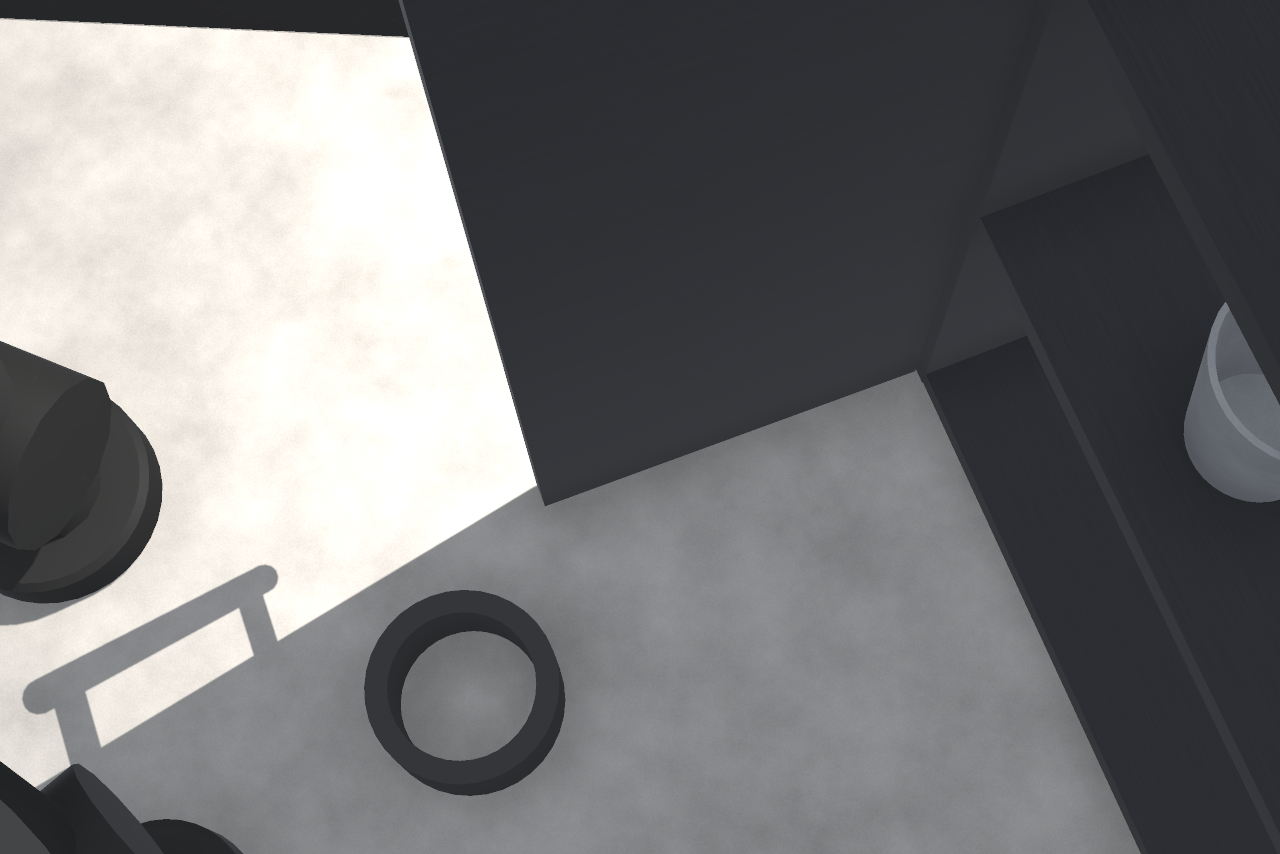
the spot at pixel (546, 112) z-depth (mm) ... 633
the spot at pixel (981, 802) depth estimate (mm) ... 1001
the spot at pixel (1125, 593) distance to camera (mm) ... 1018
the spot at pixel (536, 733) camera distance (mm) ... 970
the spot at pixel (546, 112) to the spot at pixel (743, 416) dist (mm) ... 420
